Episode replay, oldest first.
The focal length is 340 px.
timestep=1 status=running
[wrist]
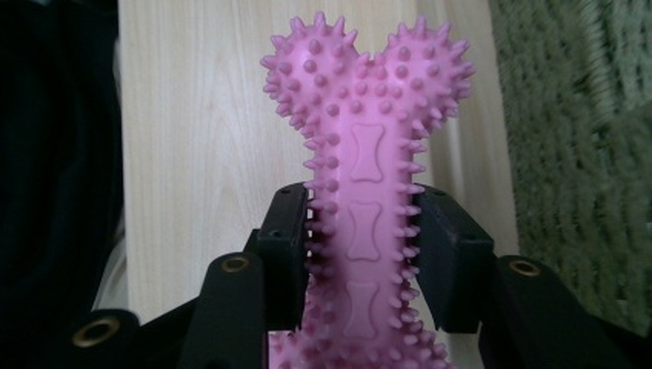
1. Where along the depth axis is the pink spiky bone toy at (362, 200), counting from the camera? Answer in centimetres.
8.1
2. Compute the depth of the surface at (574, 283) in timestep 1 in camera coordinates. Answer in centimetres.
14.2
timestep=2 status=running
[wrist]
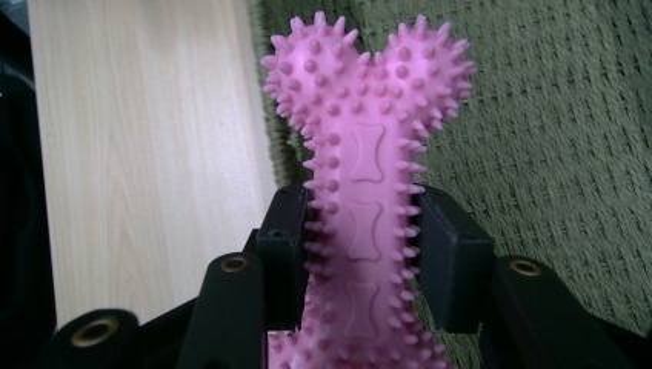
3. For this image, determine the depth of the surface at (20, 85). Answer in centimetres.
40.4
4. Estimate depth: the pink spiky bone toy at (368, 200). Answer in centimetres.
8.1
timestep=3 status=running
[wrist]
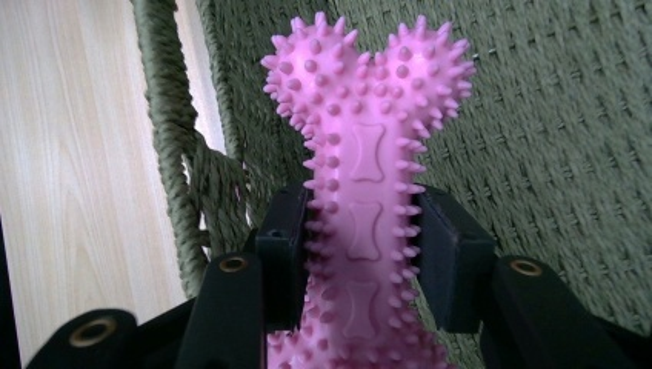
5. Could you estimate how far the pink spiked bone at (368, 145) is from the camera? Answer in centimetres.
8.0
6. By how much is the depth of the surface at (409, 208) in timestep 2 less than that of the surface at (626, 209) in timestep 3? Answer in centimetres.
8.9
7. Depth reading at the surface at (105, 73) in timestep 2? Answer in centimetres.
30.1
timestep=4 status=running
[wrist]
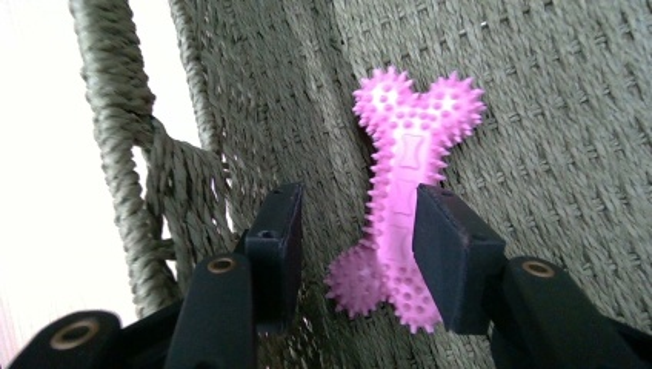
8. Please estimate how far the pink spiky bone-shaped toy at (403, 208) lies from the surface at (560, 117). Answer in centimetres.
9.6
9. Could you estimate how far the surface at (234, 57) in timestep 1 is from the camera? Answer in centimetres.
21.7
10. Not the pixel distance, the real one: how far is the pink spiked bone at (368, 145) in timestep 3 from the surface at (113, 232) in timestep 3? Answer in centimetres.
23.7
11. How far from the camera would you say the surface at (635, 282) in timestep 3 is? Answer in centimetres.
16.7
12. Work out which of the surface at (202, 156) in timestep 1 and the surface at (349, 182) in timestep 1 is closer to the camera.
surface at (349, 182) in timestep 1
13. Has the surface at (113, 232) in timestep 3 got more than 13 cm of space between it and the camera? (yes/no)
Yes.
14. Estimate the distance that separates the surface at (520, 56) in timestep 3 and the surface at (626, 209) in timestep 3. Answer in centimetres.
9.8
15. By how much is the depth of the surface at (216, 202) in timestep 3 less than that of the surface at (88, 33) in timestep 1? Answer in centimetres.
20.0
